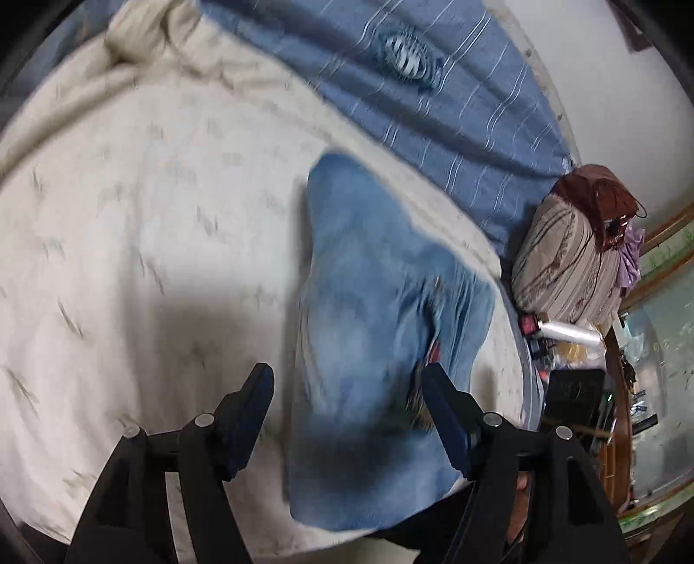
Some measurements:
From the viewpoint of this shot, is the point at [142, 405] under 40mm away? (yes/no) no
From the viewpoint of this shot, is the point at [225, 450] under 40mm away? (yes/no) no
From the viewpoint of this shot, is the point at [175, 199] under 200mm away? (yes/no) yes
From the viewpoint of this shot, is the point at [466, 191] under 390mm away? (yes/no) no
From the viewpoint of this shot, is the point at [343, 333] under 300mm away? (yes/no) yes
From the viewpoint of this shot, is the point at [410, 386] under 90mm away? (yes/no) no
